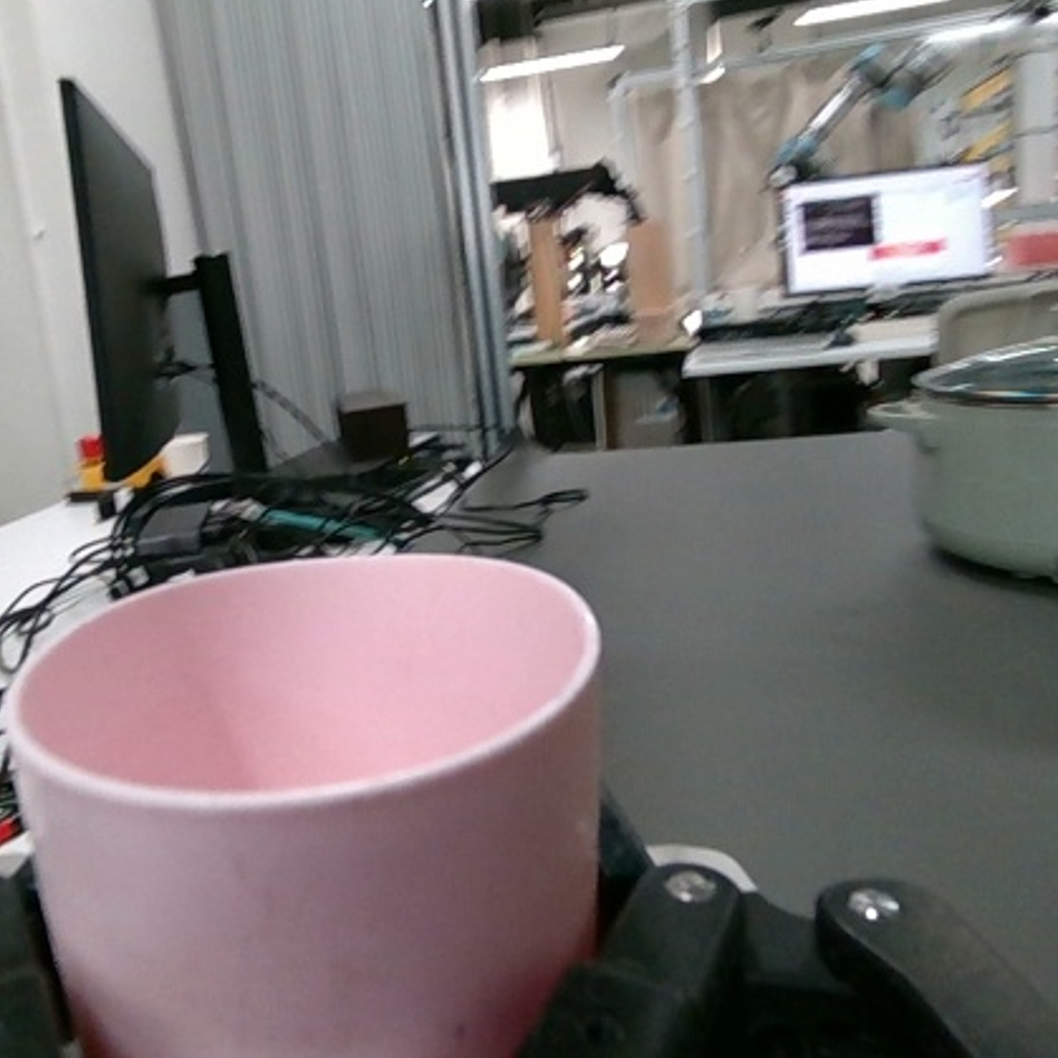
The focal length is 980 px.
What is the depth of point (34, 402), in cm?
234.1
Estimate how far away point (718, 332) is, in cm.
276.3
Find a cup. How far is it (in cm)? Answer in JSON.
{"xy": [405, 791], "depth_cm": 8.8}
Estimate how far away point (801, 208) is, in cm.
271.3
